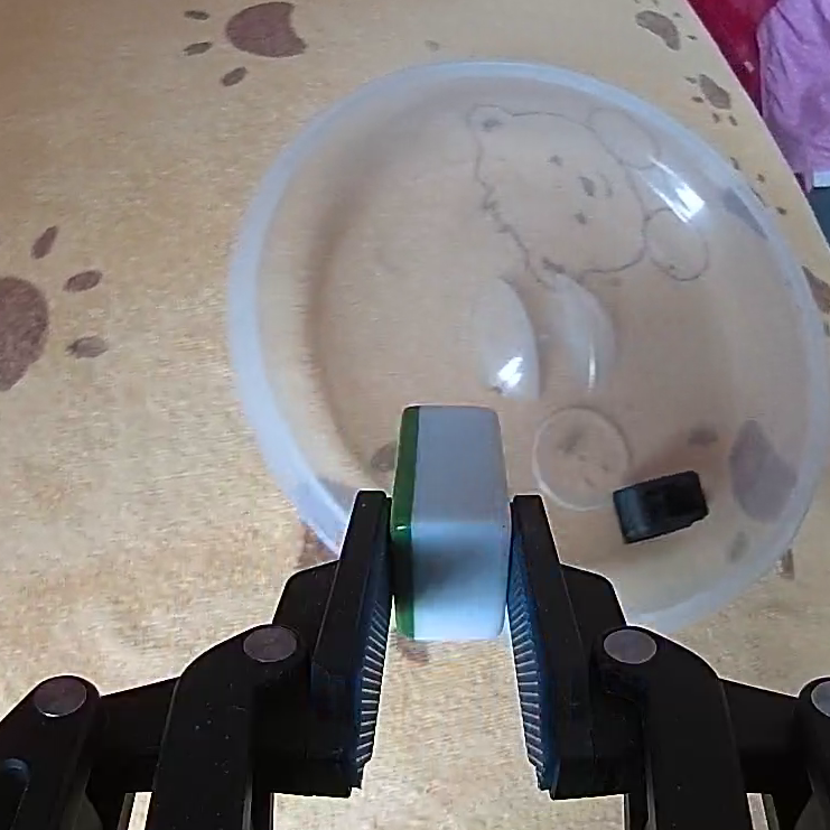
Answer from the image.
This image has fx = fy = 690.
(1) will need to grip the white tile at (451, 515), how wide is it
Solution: Roughly 0.7 in
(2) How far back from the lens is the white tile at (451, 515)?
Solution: Roughly 4.2 in
